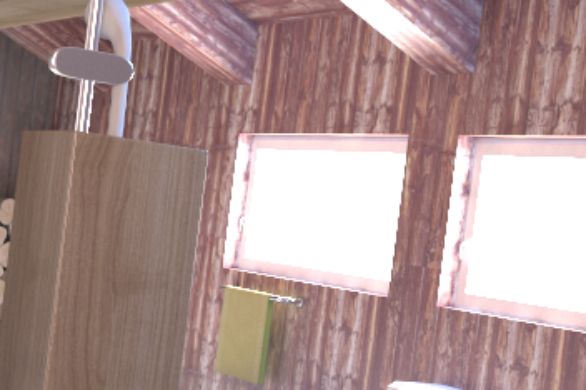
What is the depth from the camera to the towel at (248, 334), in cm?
598.9
